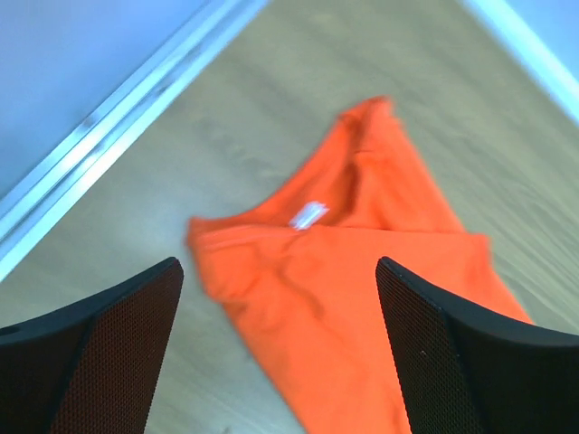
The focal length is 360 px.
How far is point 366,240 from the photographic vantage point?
31.2 centimetres

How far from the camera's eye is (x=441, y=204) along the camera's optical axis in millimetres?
349

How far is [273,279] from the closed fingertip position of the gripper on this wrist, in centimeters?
13.9

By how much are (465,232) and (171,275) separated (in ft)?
1.015

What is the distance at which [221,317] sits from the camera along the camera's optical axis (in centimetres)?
27.7

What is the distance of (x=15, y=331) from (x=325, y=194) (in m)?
0.257

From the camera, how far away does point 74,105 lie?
26.0 centimetres

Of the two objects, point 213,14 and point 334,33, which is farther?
point 334,33

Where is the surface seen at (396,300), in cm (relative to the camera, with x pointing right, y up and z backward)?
(3.6, -2.7, -12.3)

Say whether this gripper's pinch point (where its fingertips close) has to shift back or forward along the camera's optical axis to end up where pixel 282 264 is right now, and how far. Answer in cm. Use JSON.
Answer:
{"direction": "forward", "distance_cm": 13.5}

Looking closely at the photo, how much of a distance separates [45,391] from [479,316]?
9.5 centimetres

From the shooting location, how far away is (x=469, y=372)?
7.3 cm

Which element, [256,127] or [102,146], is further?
[256,127]

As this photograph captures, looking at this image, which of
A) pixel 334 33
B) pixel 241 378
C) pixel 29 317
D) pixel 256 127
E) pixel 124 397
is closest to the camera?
pixel 124 397

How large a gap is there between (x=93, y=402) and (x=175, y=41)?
11.58 inches

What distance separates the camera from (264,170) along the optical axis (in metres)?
0.301

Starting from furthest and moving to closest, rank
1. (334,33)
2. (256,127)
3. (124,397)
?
(334,33) → (256,127) → (124,397)

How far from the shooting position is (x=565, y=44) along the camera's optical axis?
41.6 cm

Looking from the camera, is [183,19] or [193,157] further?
[183,19]

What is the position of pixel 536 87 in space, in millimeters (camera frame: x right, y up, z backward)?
(291, 161, -417)

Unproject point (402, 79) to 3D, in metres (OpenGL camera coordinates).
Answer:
(0.111, 0.145, -0.356)

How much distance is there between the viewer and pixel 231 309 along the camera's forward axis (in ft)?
0.914

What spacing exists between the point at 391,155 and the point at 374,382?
204mm

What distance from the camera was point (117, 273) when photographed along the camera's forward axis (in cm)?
25.8

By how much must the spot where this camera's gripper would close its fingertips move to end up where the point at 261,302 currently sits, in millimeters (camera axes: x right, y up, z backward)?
(-18, -48, -133)

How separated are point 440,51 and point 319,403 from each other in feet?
1.213

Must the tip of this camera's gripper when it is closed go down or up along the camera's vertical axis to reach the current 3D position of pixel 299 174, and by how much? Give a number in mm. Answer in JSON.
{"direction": "up", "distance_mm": 58}
